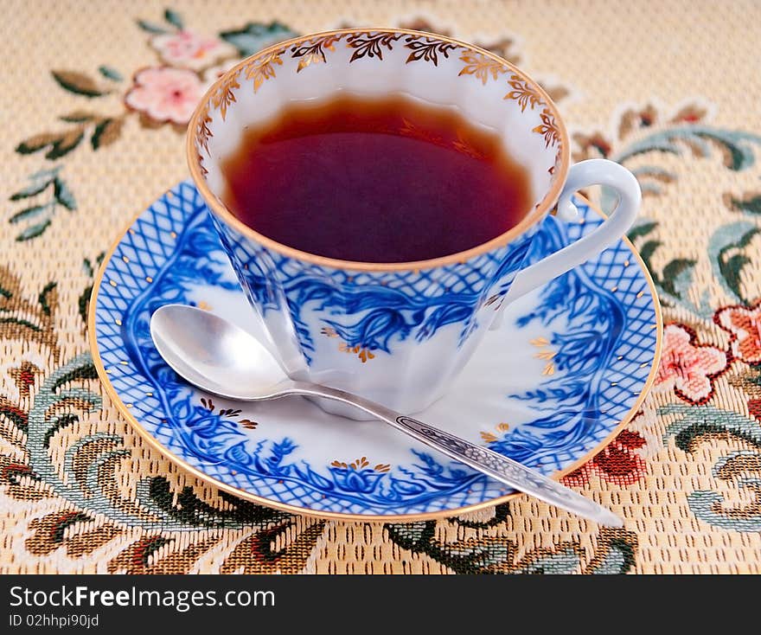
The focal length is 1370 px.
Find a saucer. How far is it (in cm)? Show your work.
Location: (353, 462)
Edge pixels: (98, 367), (647, 388)
Span in the image = √((647 − 98)² + (388 − 367)²) = 549 px
Actual span ≈ 13.8 cm
Distance from the camera = focal length × actual span ÷ span in the image = 1370 × 13.8 ÷ 549 = 34.4 cm
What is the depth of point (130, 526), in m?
0.327
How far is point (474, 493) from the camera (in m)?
0.313
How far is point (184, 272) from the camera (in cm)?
37.2
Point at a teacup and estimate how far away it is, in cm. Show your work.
Location: (394, 298)
Edge pixels: (394, 32), (398, 409)
Span in the image = √((398 − 394)² + (409 − 32)²) = 377 px
Actual span ≈ 9.1 cm
Distance from the camera = focal length × actual span ÷ span in the image = 1370 × 9.1 ÷ 377 = 33.1 cm
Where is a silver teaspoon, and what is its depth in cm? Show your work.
Location: (265, 381)
Edge pixels: (150, 325), (621, 522)
Span in the image = √((621 − 150)² + (522 − 325)²) = 511 px
Actual span ≈ 12.8 cm
Distance from the camera = focal length × actual span ÷ span in the image = 1370 × 12.8 ÷ 511 = 34.3 cm
